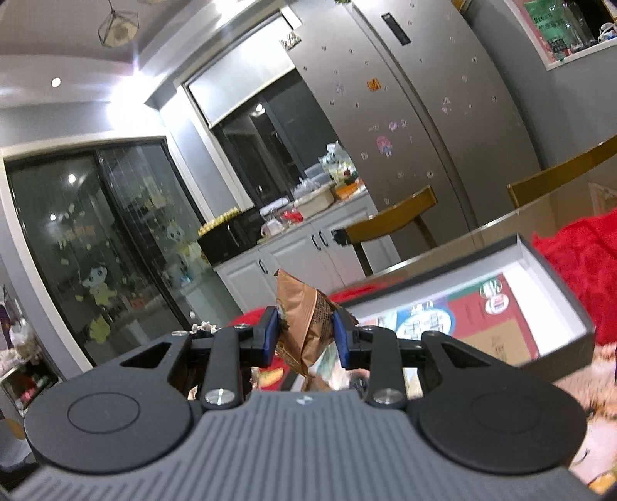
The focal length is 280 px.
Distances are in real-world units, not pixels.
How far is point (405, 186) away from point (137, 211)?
6.168 ft

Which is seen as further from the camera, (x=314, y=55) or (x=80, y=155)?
(x=80, y=155)

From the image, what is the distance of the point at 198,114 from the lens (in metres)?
2.32

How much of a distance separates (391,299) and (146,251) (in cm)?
195.9

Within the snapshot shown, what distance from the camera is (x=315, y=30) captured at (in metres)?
1.19

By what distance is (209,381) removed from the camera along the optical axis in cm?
6.3

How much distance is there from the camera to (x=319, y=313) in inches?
5.31

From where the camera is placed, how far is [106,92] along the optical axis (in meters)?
1.71

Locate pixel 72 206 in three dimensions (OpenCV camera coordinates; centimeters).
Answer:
(-153.0, -25.1, 142.3)

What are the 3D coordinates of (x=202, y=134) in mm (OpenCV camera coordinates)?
(-930, -998, 2358)

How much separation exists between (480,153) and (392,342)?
1.45 m

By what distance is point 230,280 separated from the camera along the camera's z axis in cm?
227.8

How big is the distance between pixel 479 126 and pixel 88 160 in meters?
2.51

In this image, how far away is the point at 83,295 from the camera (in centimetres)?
131.8

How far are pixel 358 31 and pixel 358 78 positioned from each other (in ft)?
0.90

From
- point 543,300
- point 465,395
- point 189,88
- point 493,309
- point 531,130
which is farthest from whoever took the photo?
point 189,88

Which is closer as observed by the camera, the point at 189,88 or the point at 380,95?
the point at 380,95

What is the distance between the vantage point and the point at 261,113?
2265mm

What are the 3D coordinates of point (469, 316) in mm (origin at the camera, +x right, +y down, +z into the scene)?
(193, 83, 291)

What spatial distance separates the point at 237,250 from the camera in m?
2.17

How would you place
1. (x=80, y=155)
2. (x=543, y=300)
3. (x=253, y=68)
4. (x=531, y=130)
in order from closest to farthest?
(x=543, y=300)
(x=531, y=130)
(x=80, y=155)
(x=253, y=68)

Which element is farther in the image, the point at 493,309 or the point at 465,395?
the point at 493,309

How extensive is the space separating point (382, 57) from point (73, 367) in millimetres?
2251
